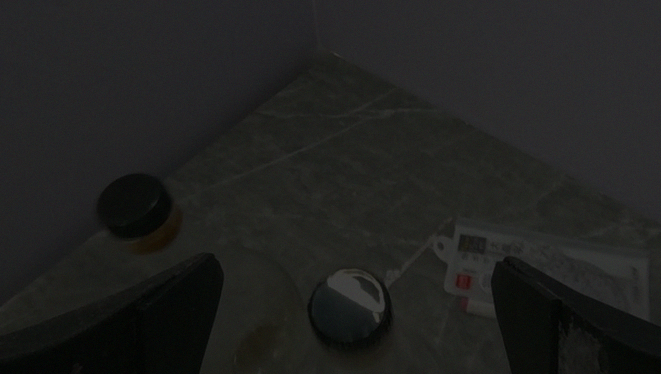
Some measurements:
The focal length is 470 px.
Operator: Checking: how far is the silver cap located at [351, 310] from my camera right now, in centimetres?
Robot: around 15.5 centimeters
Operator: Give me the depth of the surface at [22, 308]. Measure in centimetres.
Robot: around 47.4 centimeters
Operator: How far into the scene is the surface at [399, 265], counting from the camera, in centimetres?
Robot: around 44.0 centimeters
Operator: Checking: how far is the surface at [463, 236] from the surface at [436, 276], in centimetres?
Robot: around 4.9 centimeters
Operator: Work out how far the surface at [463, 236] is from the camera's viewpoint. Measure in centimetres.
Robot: around 44.2 centimeters
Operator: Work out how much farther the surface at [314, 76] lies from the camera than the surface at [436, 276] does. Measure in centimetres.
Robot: around 19.5 centimeters
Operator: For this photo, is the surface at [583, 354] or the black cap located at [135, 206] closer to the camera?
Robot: the surface at [583, 354]
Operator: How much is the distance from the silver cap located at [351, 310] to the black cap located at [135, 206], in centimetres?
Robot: around 9.9 centimeters
